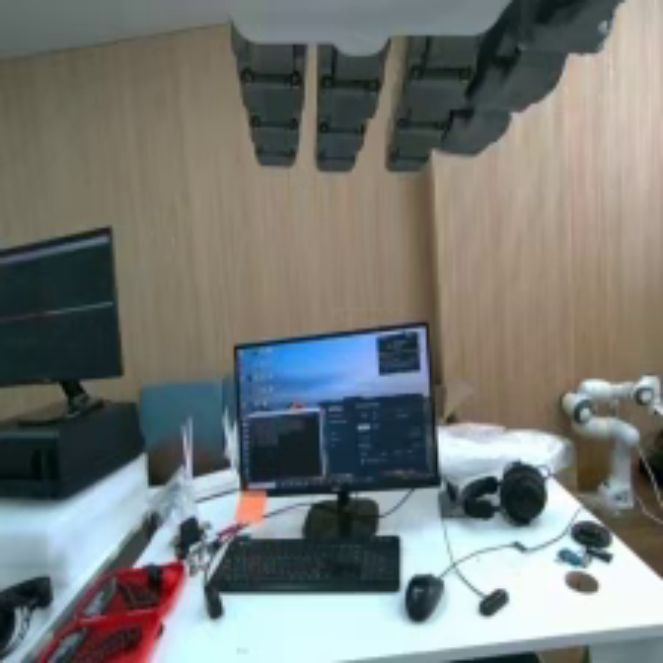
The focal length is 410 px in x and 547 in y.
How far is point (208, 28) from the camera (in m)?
2.704
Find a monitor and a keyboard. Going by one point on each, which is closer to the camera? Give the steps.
Monitor: at (341, 415), depth ≈ 109.8 cm
Keyboard: at (247, 563), depth ≈ 98.3 cm
Compare the depths: 98.3 < 109.8
Answer: keyboard
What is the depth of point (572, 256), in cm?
262.1
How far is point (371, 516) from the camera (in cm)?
110.8
